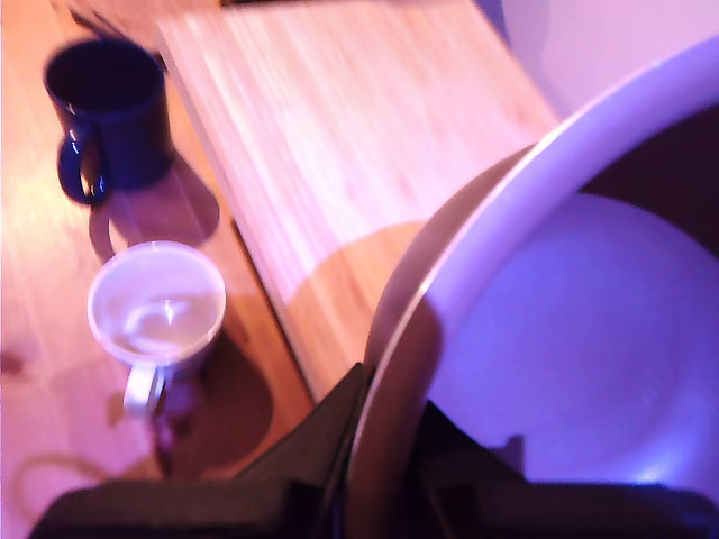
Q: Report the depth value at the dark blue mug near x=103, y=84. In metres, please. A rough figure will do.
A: Approximately 0.42 metres
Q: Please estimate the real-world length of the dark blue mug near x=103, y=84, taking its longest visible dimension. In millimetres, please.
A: Approximately 118 millimetres
